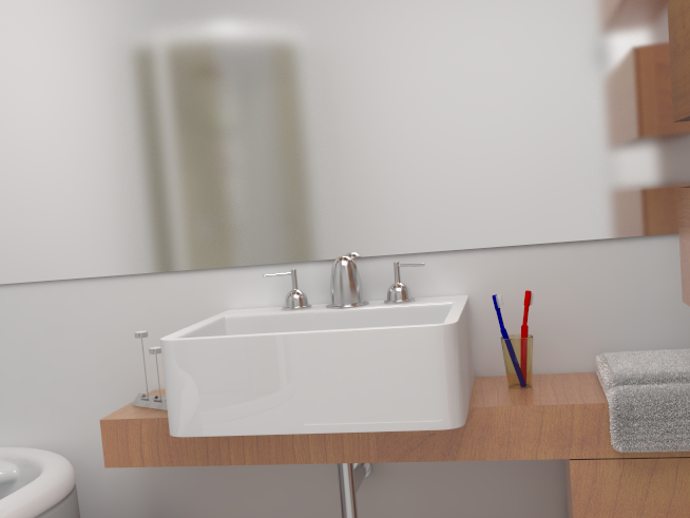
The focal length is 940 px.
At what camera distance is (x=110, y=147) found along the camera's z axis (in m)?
2.58

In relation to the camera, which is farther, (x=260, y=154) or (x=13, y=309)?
(x=13, y=309)

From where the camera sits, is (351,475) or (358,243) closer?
(351,475)

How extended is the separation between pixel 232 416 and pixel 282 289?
59 cm

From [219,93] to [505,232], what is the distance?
841mm

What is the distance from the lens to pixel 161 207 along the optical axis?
257cm

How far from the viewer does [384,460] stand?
7.05ft

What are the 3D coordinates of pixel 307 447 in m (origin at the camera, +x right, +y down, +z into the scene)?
(-0.09, 0.44, 2.18)

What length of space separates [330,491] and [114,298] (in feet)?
2.67

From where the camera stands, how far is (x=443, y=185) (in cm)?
243

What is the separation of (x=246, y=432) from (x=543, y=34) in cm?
121

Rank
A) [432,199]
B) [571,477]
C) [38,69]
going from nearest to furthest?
[571,477] → [432,199] → [38,69]

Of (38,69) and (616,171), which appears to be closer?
(616,171)

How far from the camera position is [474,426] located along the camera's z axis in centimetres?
211

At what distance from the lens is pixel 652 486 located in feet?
6.72

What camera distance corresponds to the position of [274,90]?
2488 mm

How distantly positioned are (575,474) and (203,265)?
112 cm

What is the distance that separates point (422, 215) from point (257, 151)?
1.55 feet

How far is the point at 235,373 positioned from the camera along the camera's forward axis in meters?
2.00

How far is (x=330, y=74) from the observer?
246cm

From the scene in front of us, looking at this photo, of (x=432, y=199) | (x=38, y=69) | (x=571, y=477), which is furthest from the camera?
(x=38, y=69)

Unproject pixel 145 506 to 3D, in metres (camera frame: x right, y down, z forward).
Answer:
(-0.58, 0.72, 2.65)

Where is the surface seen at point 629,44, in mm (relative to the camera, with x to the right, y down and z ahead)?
(682, -514, 2328)
